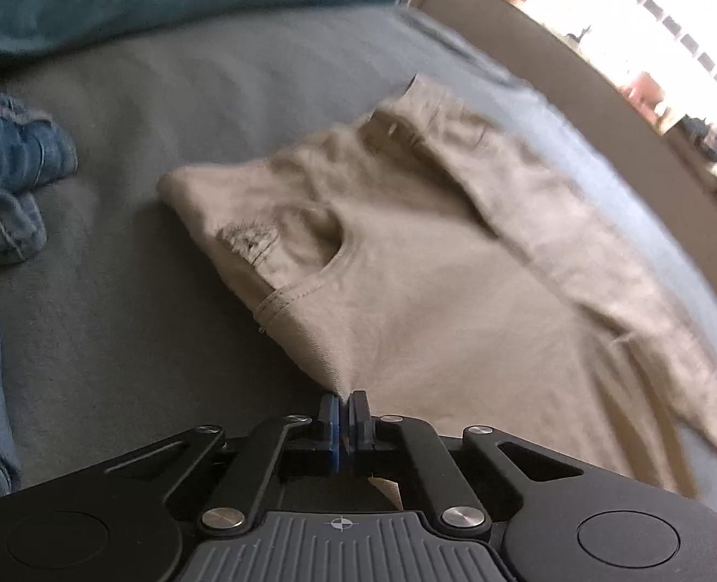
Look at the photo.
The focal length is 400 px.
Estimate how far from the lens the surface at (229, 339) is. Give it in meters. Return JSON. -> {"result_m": 0.171}
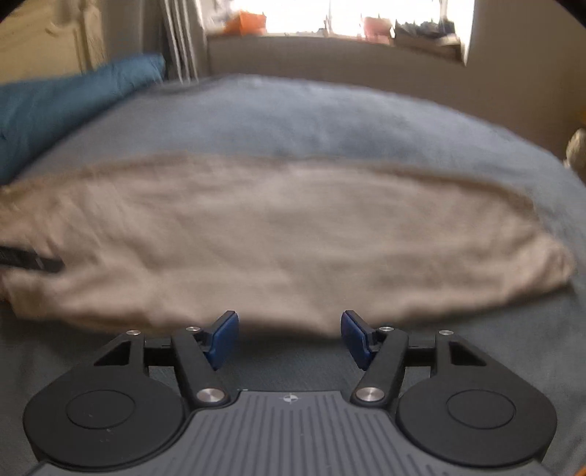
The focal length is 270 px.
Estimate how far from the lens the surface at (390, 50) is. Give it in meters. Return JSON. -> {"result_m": 0.931}
